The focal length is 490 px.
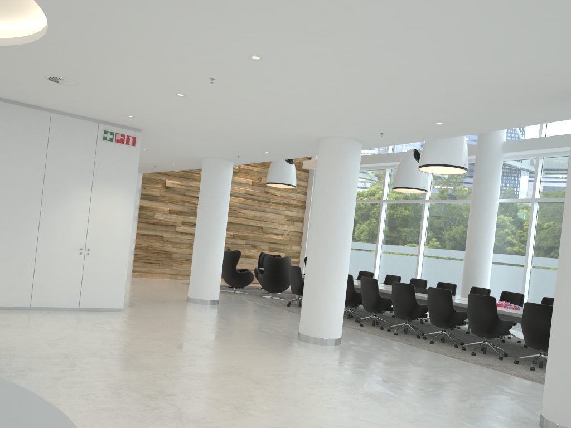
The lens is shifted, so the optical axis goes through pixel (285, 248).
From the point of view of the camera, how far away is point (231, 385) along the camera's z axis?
4.79 metres

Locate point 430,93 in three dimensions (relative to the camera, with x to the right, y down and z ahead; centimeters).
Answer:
(147, -157, 502)

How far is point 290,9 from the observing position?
140 inches

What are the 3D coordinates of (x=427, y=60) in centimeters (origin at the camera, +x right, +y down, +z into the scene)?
(121, -160, 421)

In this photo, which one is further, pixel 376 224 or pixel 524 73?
pixel 376 224

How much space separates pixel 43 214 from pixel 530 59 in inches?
268

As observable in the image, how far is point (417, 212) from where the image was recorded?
14831mm

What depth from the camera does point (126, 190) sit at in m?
8.28

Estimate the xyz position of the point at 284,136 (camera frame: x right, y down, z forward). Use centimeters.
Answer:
(-2, -174, 770)

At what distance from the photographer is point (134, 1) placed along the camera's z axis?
3708mm

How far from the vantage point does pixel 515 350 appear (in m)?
8.66

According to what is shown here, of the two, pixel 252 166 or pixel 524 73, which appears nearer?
pixel 524 73

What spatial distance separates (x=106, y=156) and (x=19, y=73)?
2.29 meters

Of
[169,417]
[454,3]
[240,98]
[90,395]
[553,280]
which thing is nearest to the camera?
[454,3]

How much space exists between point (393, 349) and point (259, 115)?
158 inches

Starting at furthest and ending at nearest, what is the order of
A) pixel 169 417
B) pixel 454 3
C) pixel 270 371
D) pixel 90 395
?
pixel 270 371
pixel 90 395
pixel 169 417
pixel 454 3

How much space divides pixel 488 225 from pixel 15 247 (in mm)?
10251

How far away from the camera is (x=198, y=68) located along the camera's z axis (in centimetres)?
504

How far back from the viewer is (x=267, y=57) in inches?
178

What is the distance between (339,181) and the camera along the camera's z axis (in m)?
7.32

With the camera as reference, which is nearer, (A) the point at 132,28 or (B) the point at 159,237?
(A) the point at 132,28

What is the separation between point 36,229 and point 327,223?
174 inches

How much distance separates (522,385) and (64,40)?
6.36 metres
